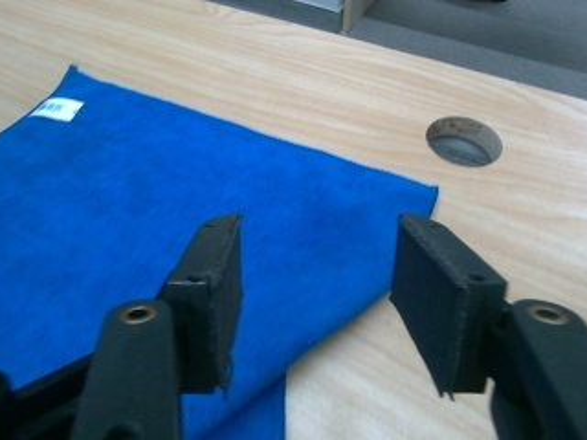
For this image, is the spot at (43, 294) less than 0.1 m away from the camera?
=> Nope.
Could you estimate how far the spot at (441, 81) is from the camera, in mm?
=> 311 mm.
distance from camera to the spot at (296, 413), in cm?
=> 17.2 cm.
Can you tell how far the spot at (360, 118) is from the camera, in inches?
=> 11.2 in.
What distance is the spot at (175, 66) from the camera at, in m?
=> 0.326 m.
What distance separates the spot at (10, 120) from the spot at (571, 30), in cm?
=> 172.9 cm.
